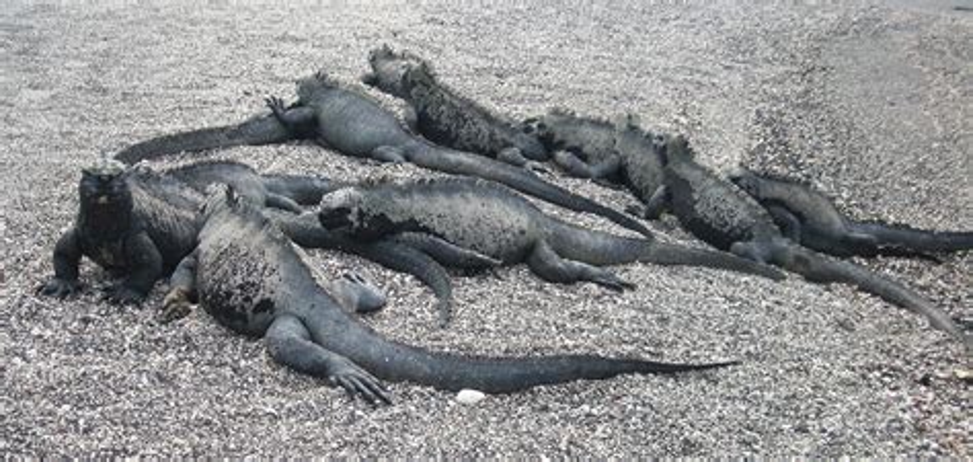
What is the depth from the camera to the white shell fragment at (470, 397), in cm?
392.4
